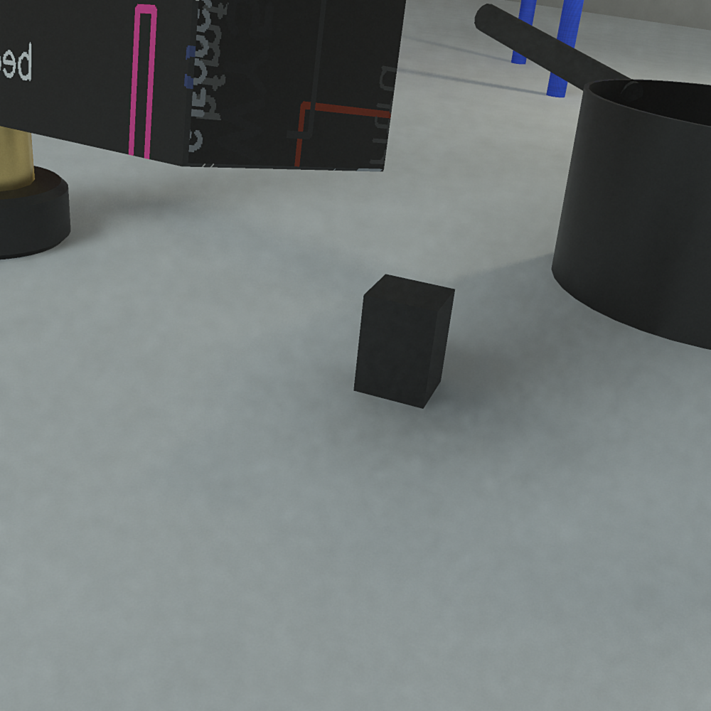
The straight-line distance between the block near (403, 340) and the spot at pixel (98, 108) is twenty centimetres.
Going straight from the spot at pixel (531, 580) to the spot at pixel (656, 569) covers five centimetres.
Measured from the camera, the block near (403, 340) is thirty-six centimetres away.
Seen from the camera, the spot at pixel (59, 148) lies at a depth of seventy-two centimetres.
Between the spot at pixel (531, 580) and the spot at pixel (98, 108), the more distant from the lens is the spot at pixel (531, 580).
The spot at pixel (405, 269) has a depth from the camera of fifty-three centimetres.
